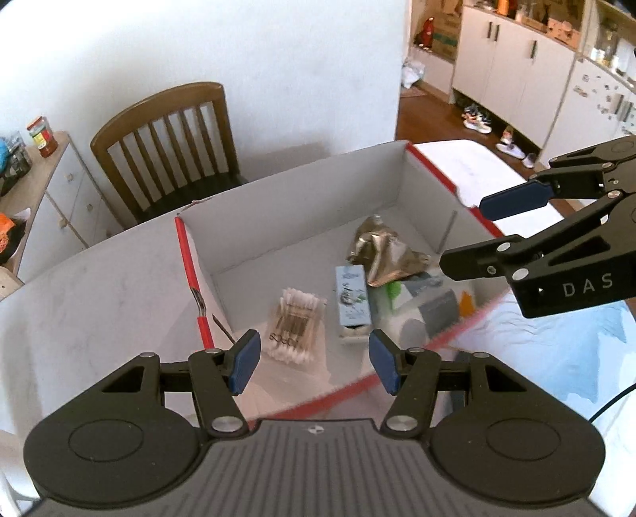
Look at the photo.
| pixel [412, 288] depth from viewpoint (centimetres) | 28.4 |
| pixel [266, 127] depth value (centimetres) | 102.8 |
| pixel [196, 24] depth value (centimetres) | 62.3 |
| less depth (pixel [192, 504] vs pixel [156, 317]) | pixel [192, 504] |
